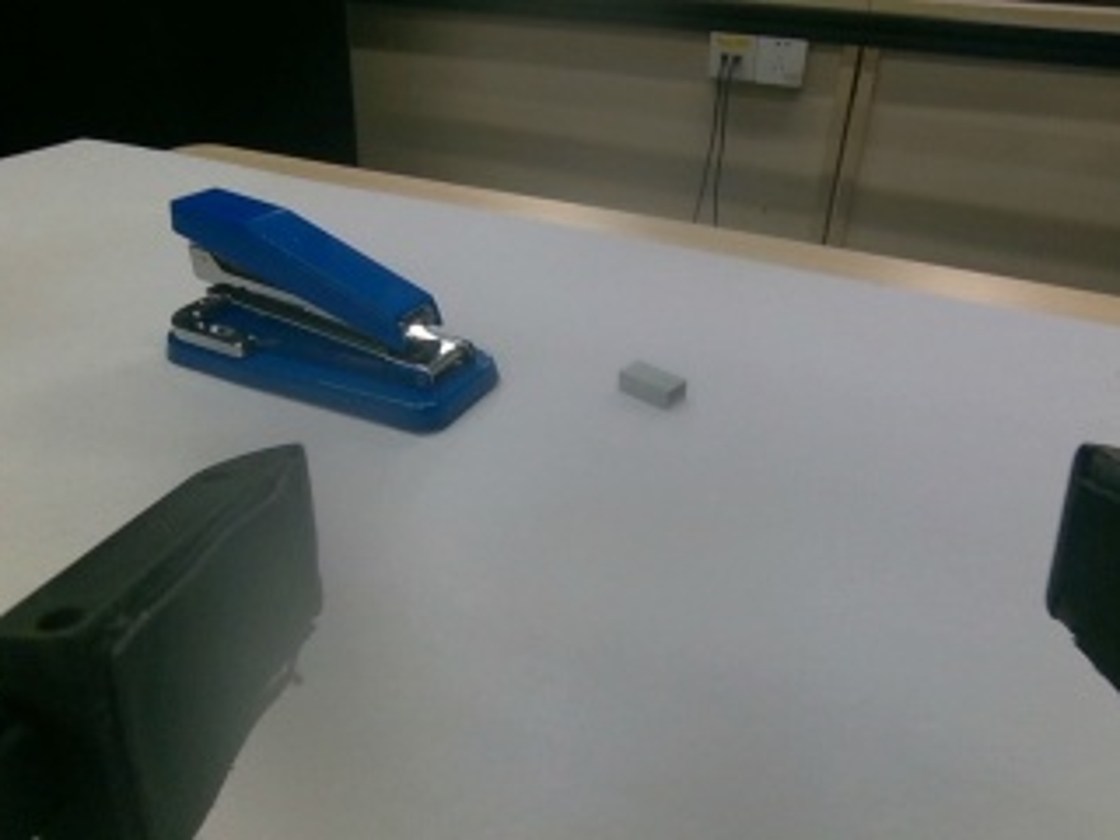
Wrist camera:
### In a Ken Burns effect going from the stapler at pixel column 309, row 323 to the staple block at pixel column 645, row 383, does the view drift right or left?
right

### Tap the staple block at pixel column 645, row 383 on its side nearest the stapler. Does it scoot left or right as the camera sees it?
right

